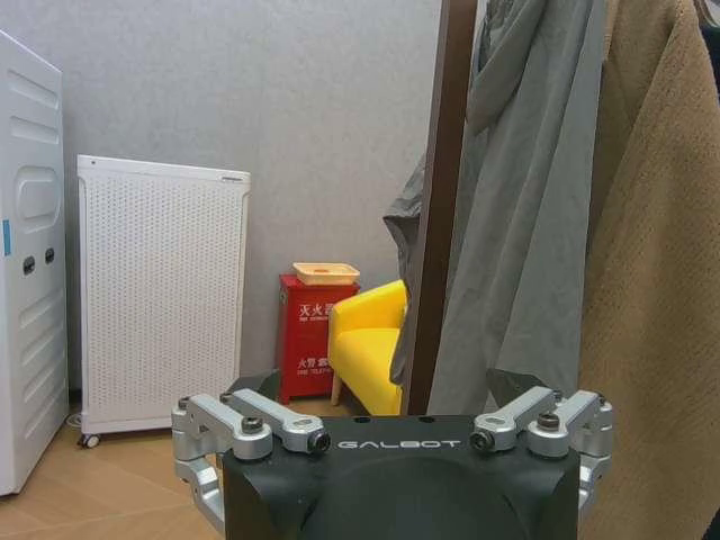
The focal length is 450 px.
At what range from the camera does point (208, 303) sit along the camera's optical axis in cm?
152.9

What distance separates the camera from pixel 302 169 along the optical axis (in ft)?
6.732

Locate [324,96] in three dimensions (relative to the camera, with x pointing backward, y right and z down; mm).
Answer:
(-2025, -173, -826)

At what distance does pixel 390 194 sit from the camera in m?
2.236

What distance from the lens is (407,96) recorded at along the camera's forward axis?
217.4 centimetres

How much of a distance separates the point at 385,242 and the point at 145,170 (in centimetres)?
120.0

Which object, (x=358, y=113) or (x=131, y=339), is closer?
(x=131, y=339)

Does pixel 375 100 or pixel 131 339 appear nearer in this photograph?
pixel 131 339

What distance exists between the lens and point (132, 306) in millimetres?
1422

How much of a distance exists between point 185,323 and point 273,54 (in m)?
1.212

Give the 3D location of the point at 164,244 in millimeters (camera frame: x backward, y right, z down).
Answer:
(-1439, -644, -103)

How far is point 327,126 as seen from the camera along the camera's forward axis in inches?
81.06

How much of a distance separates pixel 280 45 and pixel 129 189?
38.87 inches

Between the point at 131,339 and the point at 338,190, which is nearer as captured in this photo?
the point at 131,339

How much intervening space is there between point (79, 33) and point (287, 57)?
78.8 centimetres

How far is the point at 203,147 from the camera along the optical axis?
73.82 inches

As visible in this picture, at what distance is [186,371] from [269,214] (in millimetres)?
816

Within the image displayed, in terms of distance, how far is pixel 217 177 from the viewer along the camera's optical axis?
4.972ft

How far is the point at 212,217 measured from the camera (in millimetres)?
1512

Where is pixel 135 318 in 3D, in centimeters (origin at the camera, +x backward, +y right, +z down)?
(-143.1, -73.7, 13.9)

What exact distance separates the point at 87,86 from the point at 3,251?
3.085 ft
